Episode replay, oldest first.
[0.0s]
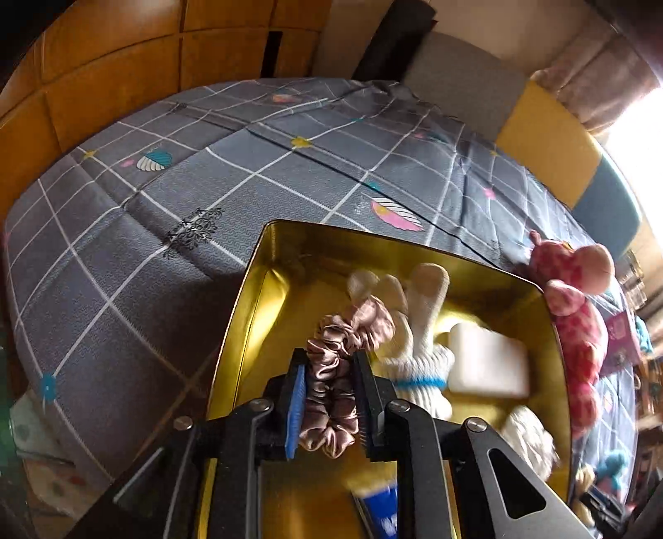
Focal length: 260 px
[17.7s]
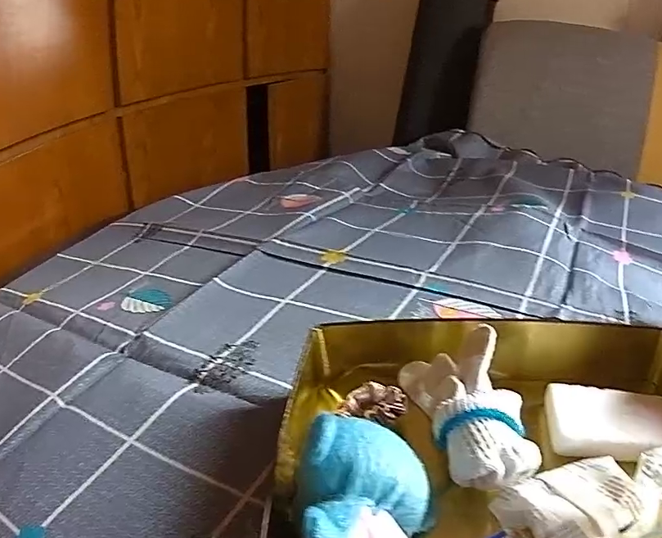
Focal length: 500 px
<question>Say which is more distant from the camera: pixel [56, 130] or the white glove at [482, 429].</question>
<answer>pixel [56, 130]</answer>
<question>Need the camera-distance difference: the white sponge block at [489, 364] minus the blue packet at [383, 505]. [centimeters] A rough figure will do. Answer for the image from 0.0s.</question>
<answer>7</answer>
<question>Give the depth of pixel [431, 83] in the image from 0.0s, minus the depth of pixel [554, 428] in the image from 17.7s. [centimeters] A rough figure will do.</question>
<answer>31</answer>
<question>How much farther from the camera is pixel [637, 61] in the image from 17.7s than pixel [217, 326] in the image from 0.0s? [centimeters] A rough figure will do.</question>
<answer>67</answer>
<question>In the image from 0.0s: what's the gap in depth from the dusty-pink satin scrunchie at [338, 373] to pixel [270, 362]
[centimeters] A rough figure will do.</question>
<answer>6</answer>
